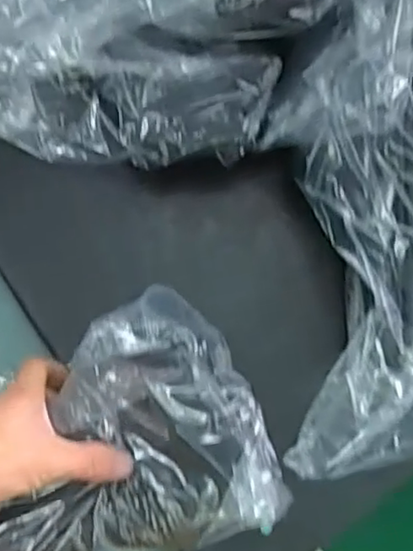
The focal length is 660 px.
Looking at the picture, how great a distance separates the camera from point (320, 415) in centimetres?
49.6

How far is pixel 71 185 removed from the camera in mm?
548

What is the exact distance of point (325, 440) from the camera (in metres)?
0.497

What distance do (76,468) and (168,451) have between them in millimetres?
60

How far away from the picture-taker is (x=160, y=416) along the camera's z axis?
415 mm

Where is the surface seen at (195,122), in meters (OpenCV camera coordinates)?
(-0.009, -0.117, 0.512)

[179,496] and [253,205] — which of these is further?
[253,205]

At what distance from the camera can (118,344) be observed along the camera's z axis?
45.0cm

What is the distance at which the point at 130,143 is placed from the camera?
52.2 cm

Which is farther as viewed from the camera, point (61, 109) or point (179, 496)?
point (61, 109)

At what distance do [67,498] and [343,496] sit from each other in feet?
0.669

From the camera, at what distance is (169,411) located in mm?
411

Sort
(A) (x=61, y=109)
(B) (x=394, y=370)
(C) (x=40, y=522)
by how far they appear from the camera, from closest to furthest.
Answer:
(C) (x=40, y=522)
(B) (x=394, y=370)
(A) (x=61, y=109)

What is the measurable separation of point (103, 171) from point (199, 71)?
11.1cm

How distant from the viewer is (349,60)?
513 mm

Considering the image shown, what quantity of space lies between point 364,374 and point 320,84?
219mm

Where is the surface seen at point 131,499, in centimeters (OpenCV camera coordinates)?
(-4.9, 14.6, 42.0)

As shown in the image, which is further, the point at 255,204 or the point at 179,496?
the point at 255,204

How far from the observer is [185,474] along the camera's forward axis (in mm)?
413

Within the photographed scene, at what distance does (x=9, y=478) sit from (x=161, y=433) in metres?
0.097

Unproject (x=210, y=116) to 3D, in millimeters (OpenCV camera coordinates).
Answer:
(2, -123, 517)

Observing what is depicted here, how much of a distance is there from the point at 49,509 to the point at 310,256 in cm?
28.2

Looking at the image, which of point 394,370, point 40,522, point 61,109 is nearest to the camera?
point 40,522
